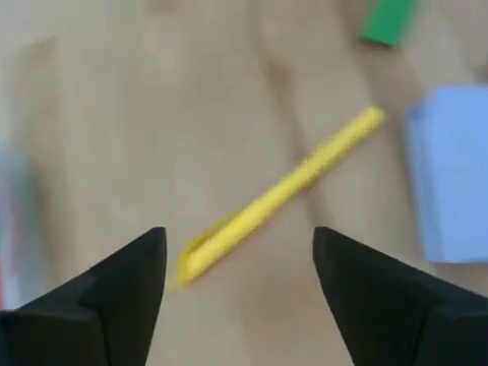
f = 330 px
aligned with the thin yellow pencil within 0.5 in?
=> no
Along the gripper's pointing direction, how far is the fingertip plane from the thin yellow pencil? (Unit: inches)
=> Roughly 2.5 in ahead of the tips.
